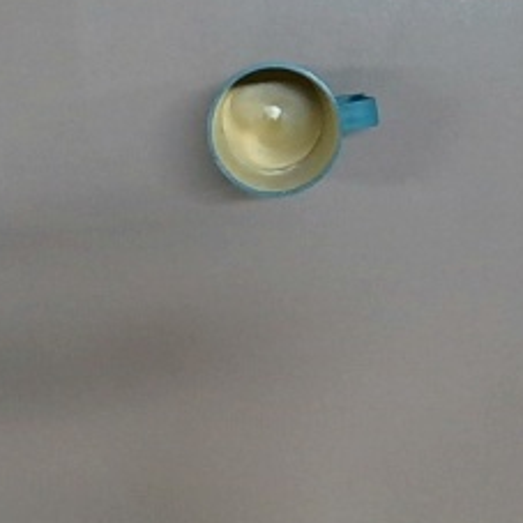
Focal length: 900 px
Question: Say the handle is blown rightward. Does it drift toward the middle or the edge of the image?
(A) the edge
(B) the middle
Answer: (A)

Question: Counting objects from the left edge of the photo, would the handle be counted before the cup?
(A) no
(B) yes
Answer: (A)

